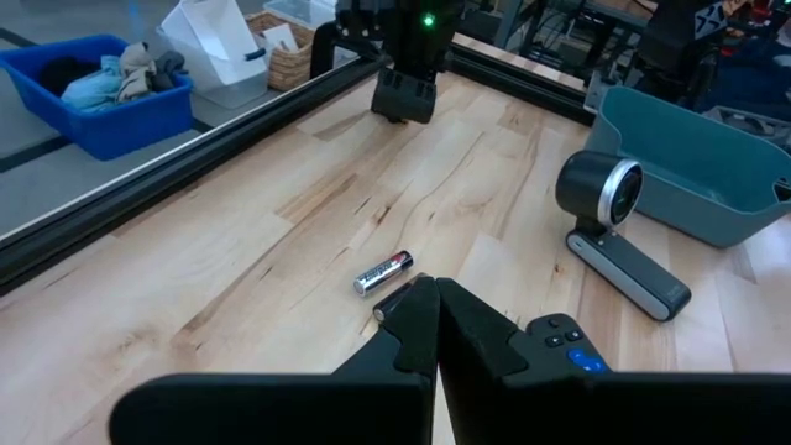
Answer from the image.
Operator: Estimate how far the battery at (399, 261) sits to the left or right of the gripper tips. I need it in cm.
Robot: Around 1.0 cm to the left.
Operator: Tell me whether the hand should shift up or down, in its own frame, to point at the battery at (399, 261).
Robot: Shift down.
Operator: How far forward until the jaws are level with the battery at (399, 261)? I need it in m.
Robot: 0.175 m along the approach axis.
